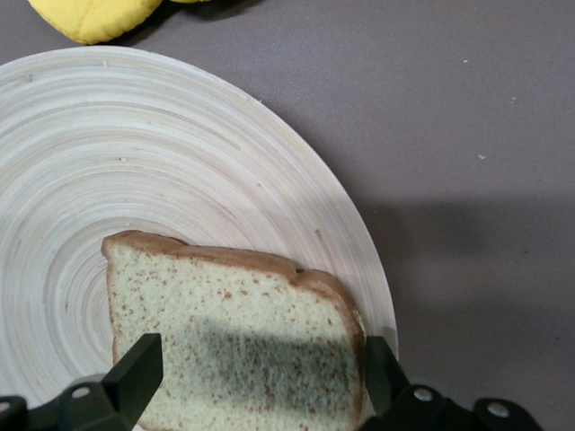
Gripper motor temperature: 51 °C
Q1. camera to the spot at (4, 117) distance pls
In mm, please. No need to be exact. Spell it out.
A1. one hundred seventy-seven millimetres

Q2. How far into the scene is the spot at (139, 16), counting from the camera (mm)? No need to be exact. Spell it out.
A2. one hundred eighty-one millimetres

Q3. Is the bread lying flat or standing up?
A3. Lying flat

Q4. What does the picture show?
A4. A slice of bread lies on a round, pale plate between two black gripper fingers, with part of a yellow object at the top edge of a grey surface.

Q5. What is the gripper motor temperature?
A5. 51 °C

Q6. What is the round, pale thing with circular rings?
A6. A plate

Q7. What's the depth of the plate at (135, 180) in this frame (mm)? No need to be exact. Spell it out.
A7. one hundred eighty-six millimetres

